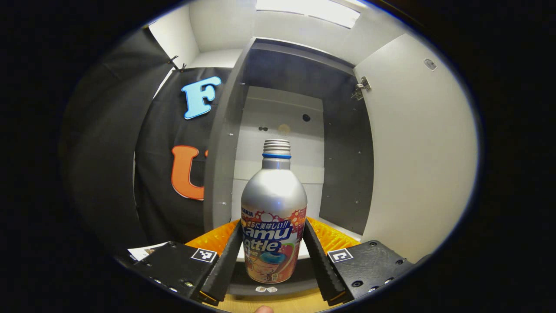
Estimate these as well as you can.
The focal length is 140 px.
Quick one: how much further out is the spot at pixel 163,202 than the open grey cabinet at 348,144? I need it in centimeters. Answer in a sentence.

The offset in depth of the spot at pixel 163,202 relative to the open grey cabinet at 348,144 is 8.3 cm.

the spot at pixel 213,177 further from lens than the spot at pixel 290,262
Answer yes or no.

Yes.

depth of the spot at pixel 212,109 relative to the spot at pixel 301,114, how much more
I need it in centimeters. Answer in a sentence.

The front-to-back separation from the spot at pixel 301,114 back to the spot at pixel 212,109 is 12.9 cm.

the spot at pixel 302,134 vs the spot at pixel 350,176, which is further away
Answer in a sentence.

Between the spot at pixel 302,134 and the spot at pixel 350,176, the greater distance from the camera belongs to the spot at pixel 302,134.

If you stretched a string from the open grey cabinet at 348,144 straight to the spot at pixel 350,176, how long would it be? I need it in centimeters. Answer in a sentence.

As the crow flies, the open grey cabinet at 348,144 to the spot at pixel 350,176 is 11.2 cm.

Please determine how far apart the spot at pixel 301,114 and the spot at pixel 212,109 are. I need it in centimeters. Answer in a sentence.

The 3D distance between the spot at pixel 301,114 and the spot at pixel 212,109 comes to 48.3 cm.

